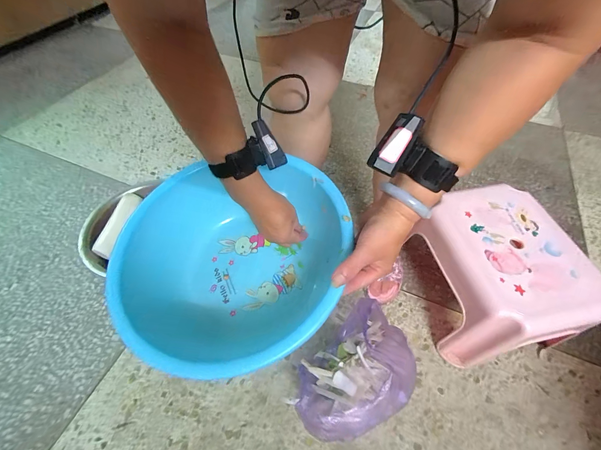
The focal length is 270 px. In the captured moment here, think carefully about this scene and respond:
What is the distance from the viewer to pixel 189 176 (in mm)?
475

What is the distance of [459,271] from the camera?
57.5 cm

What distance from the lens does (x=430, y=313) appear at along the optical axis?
0.72 m

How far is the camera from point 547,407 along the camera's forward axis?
604 mm

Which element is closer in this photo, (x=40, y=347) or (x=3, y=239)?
(x=40, y=347)

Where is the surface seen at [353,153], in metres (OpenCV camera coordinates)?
(0.214, -0.292, 1.087)

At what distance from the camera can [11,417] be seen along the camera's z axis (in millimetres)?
590

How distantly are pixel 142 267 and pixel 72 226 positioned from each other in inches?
26.72

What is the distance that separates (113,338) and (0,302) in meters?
0.34

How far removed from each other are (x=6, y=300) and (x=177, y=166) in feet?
2.01

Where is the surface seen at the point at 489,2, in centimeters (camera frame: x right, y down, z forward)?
(23.6, -27.9, 33.3)

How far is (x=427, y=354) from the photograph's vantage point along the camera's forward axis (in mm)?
665

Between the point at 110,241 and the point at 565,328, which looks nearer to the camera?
the point at 565,328

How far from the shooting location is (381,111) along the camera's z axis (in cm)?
47.1

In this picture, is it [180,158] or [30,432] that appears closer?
[30,432]

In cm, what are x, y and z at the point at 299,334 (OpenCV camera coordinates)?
(-0.1, 12.7, 31.0)

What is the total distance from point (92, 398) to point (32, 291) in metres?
0.37

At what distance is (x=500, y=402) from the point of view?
0.61m

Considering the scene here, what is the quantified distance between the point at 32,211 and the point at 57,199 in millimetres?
75

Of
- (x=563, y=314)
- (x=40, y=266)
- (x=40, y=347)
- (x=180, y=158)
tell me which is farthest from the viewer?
(x=180, y=158)

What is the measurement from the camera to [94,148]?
109.1cm

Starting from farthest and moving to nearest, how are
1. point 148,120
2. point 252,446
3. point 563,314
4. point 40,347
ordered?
point 148,120
point 40,347
point 252,446
point 563,314
